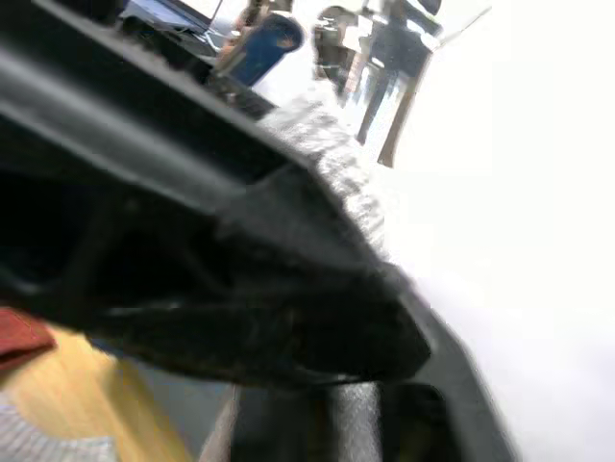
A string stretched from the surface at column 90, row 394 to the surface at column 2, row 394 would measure 4.4 cm.
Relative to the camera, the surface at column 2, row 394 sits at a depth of 21.1 cm.
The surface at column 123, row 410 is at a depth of 23.3 cm.
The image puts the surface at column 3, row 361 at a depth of 22.2 cm.
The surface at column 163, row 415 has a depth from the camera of 24.1 cm.
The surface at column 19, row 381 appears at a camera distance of 22.0 cm.
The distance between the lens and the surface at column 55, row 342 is 24.3 cm.
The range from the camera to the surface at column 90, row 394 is 23.2 cm.
